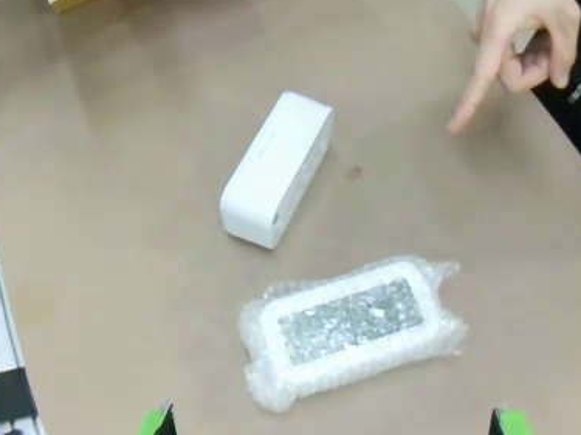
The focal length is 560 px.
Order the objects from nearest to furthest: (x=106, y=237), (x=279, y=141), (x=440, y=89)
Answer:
(x=279, y=141) < (x=106, y=237) < (x=440, y=89)

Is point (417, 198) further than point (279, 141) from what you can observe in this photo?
Yes

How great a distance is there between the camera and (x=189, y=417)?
0.438m

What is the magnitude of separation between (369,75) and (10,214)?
1.344 feet

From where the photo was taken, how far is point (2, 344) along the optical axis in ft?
2.013

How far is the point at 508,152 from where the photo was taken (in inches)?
21.93

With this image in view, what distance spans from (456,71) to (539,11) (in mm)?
200

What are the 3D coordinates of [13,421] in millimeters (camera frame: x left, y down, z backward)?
(320, 229, -562)

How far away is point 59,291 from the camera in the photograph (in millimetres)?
492

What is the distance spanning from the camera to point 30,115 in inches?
23.28

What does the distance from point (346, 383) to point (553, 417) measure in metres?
0.192

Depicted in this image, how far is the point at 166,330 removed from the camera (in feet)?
1.554

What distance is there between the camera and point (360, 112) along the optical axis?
1.901 feet

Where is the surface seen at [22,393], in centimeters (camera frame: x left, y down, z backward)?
(30.9, 19.7, -57.4)

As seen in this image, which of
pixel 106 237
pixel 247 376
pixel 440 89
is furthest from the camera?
pixel 440 89

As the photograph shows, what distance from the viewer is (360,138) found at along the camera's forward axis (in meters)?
0.564

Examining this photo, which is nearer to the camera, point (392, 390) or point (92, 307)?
point (392, 390)

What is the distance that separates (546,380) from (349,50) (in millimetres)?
408

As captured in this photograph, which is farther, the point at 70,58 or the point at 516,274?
the point at 70,58

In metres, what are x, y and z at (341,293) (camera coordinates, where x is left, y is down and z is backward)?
(-0.040, 0.059, -0.433)

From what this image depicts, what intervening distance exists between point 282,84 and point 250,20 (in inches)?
4.35

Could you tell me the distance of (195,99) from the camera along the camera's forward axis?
59.1 centimetres

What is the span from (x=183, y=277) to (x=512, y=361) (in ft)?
0.987
